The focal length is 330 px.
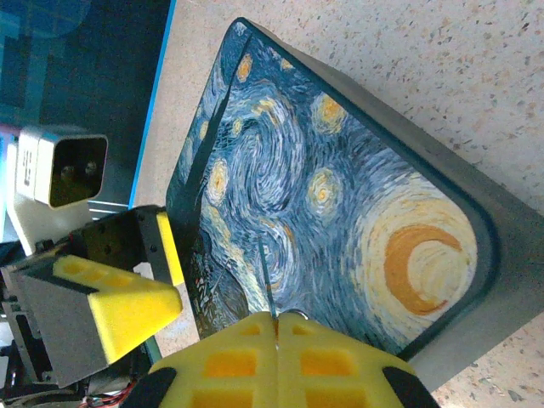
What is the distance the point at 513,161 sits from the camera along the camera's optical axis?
12.7cm

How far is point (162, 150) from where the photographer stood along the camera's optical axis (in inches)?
20.48

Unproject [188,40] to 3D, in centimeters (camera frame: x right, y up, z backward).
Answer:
(-12.4, 24.3, -48.1)

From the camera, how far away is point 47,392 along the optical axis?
14.62 inches

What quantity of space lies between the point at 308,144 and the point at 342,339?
6.1 cm

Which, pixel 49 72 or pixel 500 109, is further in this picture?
pixel 49 72

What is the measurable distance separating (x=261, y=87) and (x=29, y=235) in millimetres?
162

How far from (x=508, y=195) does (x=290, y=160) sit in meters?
0.08

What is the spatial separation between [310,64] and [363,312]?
0.295ft

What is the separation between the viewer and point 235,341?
7.4cm

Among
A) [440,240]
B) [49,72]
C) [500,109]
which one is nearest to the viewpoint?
[440,240]

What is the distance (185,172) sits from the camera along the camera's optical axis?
204 mm

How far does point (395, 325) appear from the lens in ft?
0.25

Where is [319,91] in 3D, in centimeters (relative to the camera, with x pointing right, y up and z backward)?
(1.5, 3.8, -10.9)

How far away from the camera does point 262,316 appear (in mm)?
87

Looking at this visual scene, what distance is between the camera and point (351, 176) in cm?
9.3

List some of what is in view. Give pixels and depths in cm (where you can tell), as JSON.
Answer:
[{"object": "lid", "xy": [339, 212], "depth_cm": 9.5}, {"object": "key", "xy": [272, 312]}]

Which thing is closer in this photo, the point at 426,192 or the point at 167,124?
the point at 426,192
